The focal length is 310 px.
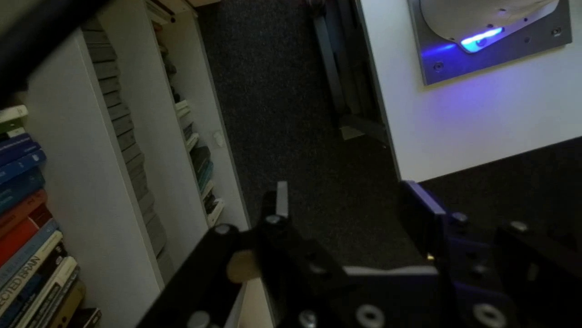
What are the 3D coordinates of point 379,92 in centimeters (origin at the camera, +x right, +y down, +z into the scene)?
(17.5, -13.2, 58.0)

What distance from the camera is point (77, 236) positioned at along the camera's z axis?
562 mm

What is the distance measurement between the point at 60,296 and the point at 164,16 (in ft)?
3.320

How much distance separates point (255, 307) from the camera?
1.393 metres

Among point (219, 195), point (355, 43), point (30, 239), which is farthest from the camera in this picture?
point (219, 195)

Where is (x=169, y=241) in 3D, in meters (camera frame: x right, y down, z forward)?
(-0.349, 0.233, 0.933)

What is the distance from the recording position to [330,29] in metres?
1.189

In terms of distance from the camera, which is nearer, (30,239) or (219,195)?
(30,239)

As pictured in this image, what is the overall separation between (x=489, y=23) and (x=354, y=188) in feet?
3.253

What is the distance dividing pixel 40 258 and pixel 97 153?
19.0cm

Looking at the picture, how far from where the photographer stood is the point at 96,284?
579mm

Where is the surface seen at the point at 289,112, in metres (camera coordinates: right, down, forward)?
(0.014, -0.222, 1.354)

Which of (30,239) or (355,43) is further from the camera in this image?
(355,43)

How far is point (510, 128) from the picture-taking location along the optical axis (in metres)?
0.582

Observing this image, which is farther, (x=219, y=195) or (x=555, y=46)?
(x=219, y=195)

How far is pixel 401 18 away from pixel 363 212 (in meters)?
1.025

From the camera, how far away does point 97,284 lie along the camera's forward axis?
57.9 cm

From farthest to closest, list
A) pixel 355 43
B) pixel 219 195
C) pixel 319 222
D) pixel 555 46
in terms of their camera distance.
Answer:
pixel 319 222 → pixel 219 195 → pixel 355 43 → pixel 555 46

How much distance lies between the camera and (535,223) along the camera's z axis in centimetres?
145.6

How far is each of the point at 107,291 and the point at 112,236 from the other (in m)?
0.113

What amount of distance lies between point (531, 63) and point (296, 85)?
0.883 meters

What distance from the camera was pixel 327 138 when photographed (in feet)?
4.504

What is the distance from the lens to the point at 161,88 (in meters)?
0.861
